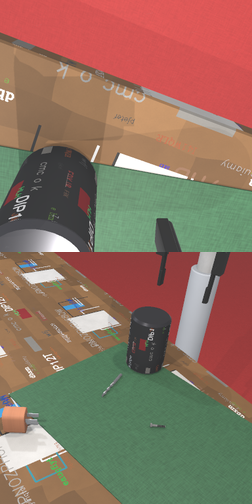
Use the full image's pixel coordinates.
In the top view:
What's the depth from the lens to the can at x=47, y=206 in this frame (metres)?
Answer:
0.202 metres
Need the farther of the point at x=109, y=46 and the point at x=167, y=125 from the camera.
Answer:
the point at x=109, y=46
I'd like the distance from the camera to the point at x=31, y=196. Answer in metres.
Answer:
0.210 metres
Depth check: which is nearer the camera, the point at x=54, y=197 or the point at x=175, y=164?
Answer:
the point at x=54, y=197
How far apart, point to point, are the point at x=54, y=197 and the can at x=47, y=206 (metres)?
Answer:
0.010 metres
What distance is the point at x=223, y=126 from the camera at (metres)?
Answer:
0.291 metres
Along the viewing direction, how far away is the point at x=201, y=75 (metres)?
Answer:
1.161 metres
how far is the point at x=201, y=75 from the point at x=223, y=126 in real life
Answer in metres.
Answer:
0.907 metres
